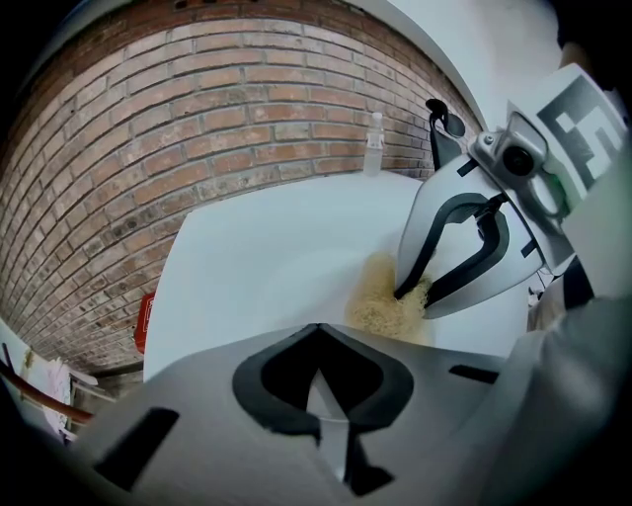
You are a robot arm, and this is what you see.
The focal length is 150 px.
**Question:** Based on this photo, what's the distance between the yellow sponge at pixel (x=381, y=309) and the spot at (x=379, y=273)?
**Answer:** ~3.6 cm

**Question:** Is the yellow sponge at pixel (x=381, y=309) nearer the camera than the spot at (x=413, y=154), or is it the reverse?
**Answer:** the yellow sponge at pixel (x=381, y=309)

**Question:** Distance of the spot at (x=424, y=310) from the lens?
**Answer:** ~8.9 cm

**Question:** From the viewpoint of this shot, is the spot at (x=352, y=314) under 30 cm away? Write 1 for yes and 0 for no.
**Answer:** 1

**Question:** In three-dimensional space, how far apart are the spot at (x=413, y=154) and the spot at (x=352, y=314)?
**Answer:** ~94.5 cm

